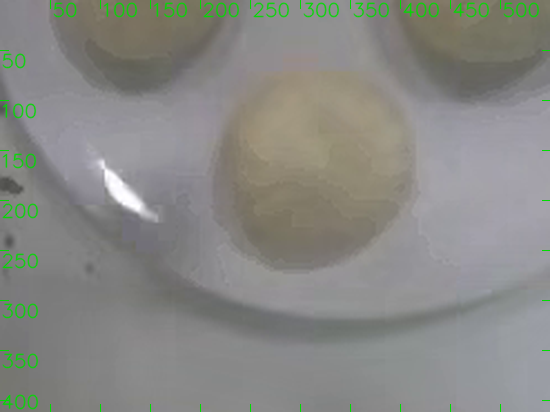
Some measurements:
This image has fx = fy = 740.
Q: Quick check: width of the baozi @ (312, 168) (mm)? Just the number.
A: 85
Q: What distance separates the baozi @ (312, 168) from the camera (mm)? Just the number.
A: 326
